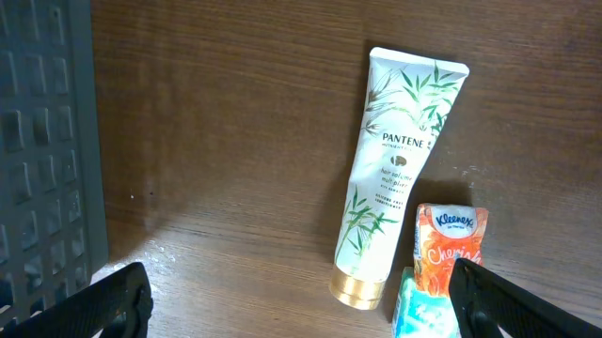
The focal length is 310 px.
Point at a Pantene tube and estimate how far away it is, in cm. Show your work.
Position in the image: (415, 83)
Edge pixels: (370, 308), (420, 57)
Size in pixels = sqrt((420 - 370)**2 + (308 - 57)**2) = 256 px
Physical size ~ 21.2 cm
Distance = focal length * physical size / size in pixels = 310 * 21.2 / 256 = 25.7 cm
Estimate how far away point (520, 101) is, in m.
0.25
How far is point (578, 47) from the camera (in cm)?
23.3
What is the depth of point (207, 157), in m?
0.29
